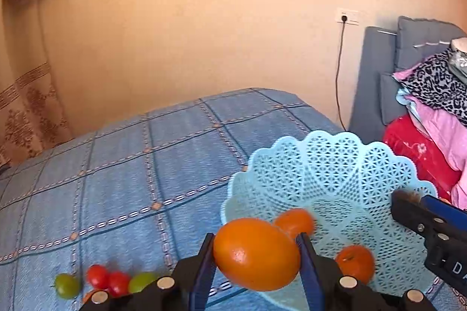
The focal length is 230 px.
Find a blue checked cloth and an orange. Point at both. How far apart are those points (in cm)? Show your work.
Blue checked cloth: at (131, 197), depth ≈ 27.1 cm
Orange: at (254, 252), depth ≈ 9.7 cm
Gap in the image plane ≈ 16.4 cm
Depth gap = 27.1 − 9.7 = 17.4 cm
Straight-line distance = √(gap in the image plane² + depth gap²) = √(16.4² + 17.4²) = 23.9 cm
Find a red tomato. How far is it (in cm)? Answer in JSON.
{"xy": [97, 276], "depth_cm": 17.2}
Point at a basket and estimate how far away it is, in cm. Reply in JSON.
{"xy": [339, 178], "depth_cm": 27.2}
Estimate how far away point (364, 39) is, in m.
1.136
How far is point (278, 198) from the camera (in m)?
0.255
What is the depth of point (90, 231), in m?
0.228
